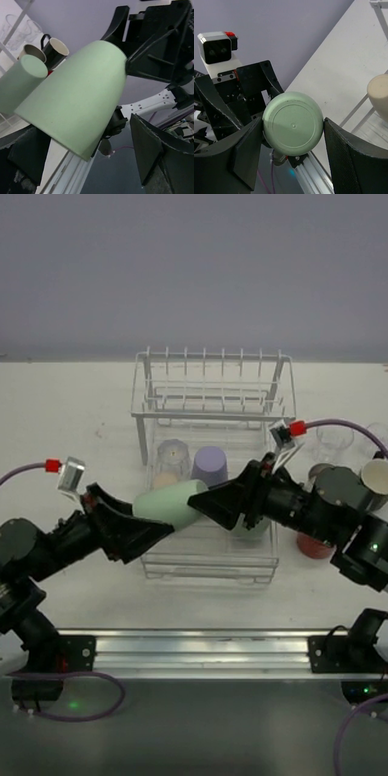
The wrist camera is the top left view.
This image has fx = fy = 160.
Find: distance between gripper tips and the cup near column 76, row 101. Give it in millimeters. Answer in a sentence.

The cup near column 76, row 101 is located 36 millimeters from the end effector's fingertips.

